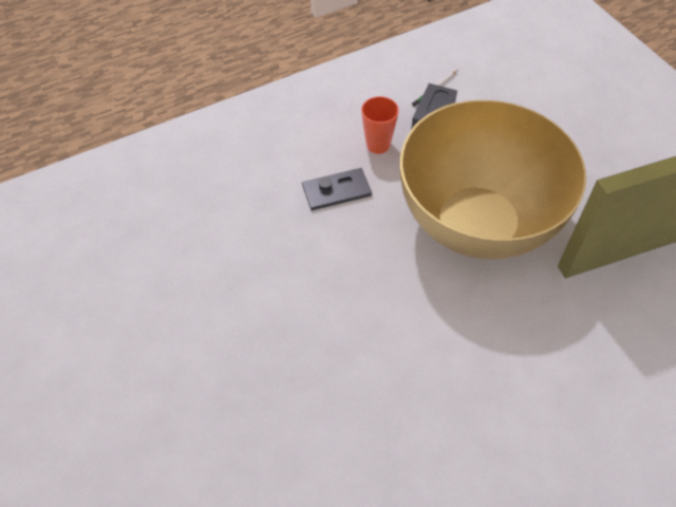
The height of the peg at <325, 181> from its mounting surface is 0.01 m.
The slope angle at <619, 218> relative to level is 90 deg.
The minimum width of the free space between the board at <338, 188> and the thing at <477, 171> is 0.07 m.
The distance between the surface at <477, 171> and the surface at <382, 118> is 0.17 m.
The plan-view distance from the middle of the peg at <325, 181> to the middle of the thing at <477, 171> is 0.23 m.
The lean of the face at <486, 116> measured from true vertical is 10 deg.
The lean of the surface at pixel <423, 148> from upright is 20 deg.
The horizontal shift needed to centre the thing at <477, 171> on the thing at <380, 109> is 0.20 m.
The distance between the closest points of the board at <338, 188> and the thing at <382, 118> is 0.04 m.
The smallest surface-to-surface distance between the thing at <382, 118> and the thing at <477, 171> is 0.06 m.
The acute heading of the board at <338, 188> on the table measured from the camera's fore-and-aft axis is 74 deg.
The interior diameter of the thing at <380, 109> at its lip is 0.05 m.
